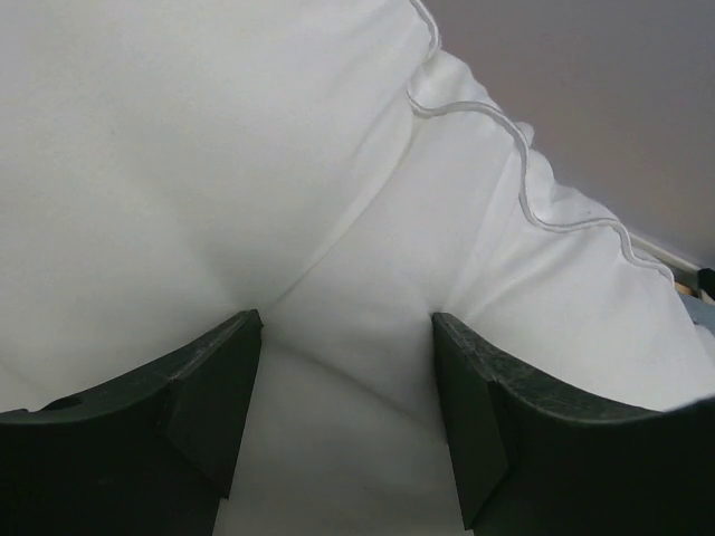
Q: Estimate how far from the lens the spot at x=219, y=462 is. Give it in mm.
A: It's about 111 millimeters away.
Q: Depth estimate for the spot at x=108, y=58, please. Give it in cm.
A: Estimated at 15.2 centimeters.
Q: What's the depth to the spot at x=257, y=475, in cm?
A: Around 14.7 centimeters.
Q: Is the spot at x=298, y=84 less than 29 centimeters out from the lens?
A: Yep.
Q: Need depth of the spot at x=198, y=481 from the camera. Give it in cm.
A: It's roughly 9.8 centimeters from the lens.
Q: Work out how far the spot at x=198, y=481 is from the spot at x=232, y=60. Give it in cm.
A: Straight line: 14.0 centimeters.
